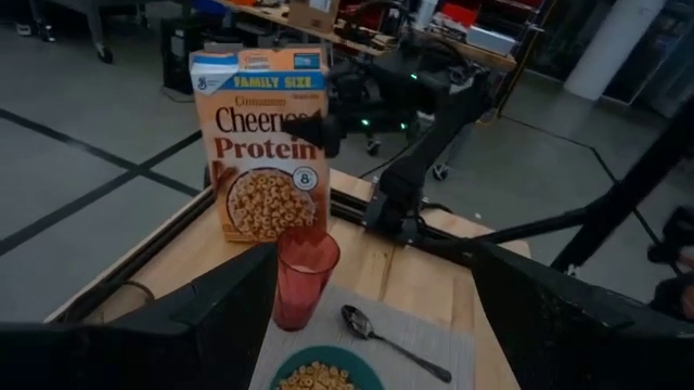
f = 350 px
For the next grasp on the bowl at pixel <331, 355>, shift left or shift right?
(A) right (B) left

(B) left

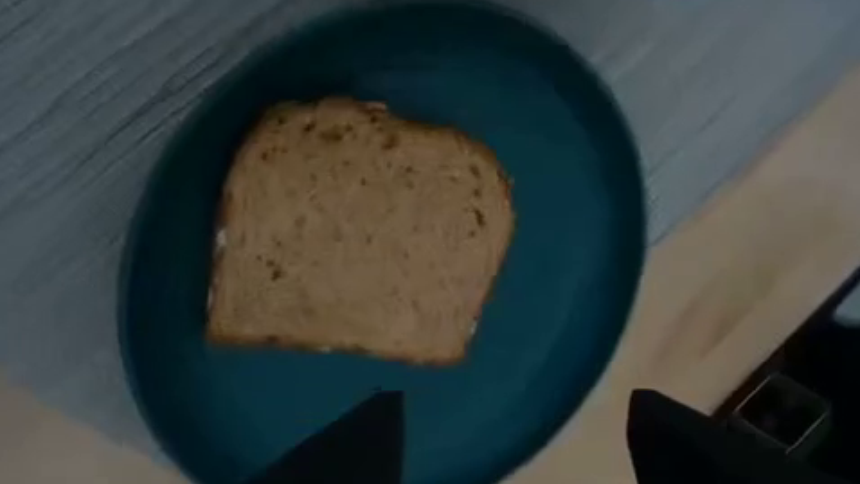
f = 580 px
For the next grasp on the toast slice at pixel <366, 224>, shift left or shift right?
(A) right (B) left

(B) left

